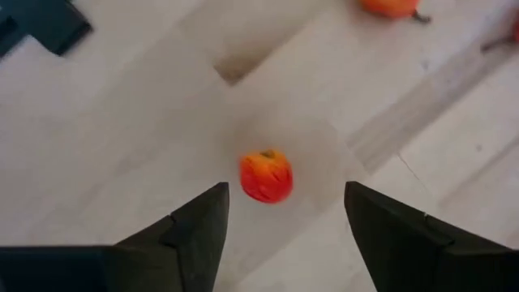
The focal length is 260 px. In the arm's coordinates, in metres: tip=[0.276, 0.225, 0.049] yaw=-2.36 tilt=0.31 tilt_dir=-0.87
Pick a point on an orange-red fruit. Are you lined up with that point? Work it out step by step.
Orange-red fruit: at (266, 175)
Going straight down, the gripper lands at: (280, 180)
Error right in the image ≈ -0.008 m
Error up in the image ≈ 0.002 m
Image right, in the arm's axes = (cos(yaw), sin(yaw)) = (cos(-2.36), sin(-2.36)) = (-0.710, -0.704)
Image up, in the arm's axes = (-sin(yaw), cos(yaw)) = (0.704, -0.710)
Move = error right × image right + error up × image up = -0.008 × (-0.710, -0.704) + 0.002 × (0.704, -0.710) = (0.007, 0.004) m
New position = tip + move = (0.276, 0.225) + (0.007, 0.004) = (0.283, 0.229) m
Length of the move = √(0.007² + 0.004²) = 0.008 m
Lined up (within 0.02 m)? 0.008 < 0.02, so yes
